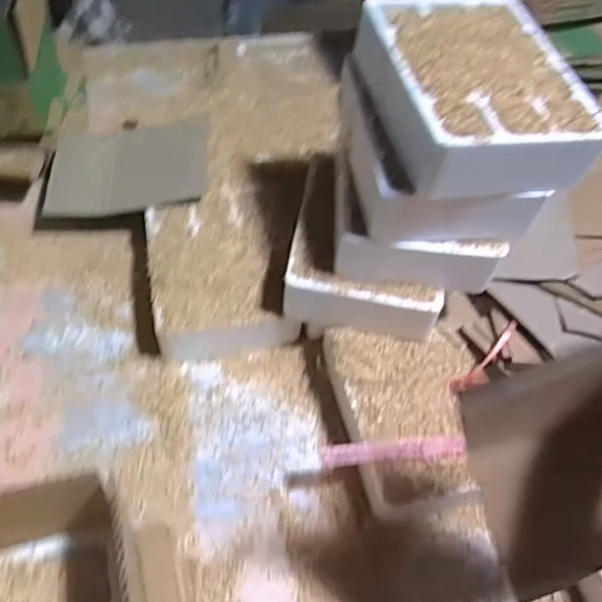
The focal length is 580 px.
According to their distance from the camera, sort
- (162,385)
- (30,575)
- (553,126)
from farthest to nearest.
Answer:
(162,385) > (553,126) > (30,575)

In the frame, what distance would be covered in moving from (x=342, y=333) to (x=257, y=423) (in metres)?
0.153

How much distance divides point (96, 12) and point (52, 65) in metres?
0.309

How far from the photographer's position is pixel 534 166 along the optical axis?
0.557 m

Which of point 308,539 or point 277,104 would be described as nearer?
point 308,539

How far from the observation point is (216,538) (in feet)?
2.091

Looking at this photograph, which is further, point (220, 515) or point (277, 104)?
point (277, 104)

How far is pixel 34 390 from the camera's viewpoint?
0.722 m

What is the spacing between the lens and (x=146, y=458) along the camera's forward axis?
2.234 feet

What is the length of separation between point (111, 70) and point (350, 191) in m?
0.703

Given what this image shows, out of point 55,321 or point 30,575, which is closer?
point 30,575

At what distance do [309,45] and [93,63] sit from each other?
467mm

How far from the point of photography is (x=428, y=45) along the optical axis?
1.949 ft

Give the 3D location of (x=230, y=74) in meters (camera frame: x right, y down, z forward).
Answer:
(-0.139, -0.450, 1.154)

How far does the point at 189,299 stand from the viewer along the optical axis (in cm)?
73.3

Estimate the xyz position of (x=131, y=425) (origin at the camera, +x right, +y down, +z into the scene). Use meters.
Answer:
(-0.204, 0.150, 0.704)

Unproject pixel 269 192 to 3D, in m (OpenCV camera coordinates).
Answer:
(-0.046, -0.162, 0.870)

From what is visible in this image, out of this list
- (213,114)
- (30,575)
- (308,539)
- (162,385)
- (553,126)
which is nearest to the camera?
(30,575)

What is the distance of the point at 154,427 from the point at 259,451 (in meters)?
0.130

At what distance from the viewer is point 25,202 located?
91.6 centimetres

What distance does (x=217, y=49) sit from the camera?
1.199m

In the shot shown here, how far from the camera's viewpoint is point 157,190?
33.73 inches

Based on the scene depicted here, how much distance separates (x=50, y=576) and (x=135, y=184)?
1.908 ft
